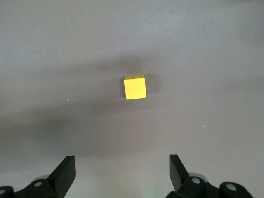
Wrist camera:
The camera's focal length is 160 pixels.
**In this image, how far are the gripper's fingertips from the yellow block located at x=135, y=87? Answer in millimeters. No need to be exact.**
237

